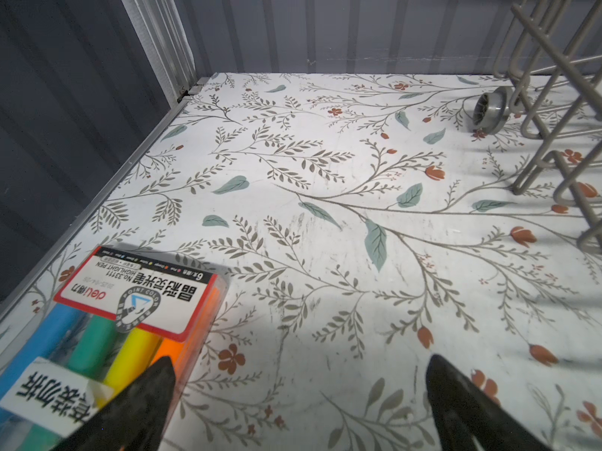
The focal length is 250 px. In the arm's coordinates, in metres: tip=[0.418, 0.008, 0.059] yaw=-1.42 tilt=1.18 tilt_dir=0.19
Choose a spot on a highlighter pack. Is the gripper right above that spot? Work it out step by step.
Highlighter pack: at (125, 332)
Going straight down, the gripper lands at: (305, 395)
Error right in the picture: about -0.095 m
Error up in the picture: about 0.027 m
Picture right, in the arm's axes = (cos(yaw), sin(yaw)) = (cos(-1.42), sin(-1.42)) = (0.150, -0.989)
Picture up, in the arm's axes = (-sin(yaw), cos(yaw)) = (0.989, 0.150)
Move = error right * picture right + error up * picture up = -0.095 * (0.150, -0.989) + 0.027 * (0.989, 0.150) = (0.012, 0.098) m
Goal = tip + move = (0.418, 0.008) + (0.012, 0.098) = (0.430, 0.106) m
Length of the move = sqrt(0.012^2 + 0.098^2) = 0.099 m
Lined up (within 0.02 m)? 0.099 >= 0.02, so no
